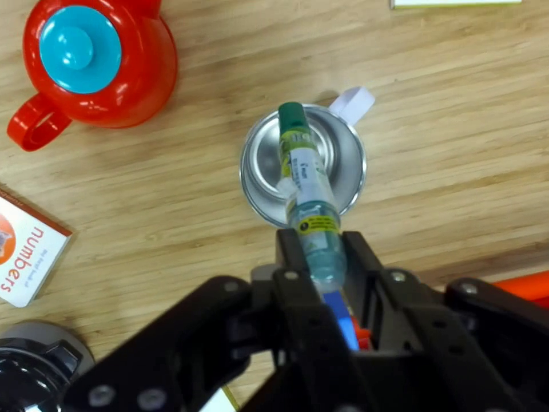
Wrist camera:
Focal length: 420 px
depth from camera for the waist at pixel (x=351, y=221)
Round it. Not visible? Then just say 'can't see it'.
can't see it
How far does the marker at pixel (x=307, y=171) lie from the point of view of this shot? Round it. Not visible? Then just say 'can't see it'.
19 centimeters
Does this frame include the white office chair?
Nope
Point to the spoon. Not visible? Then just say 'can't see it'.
can't see it
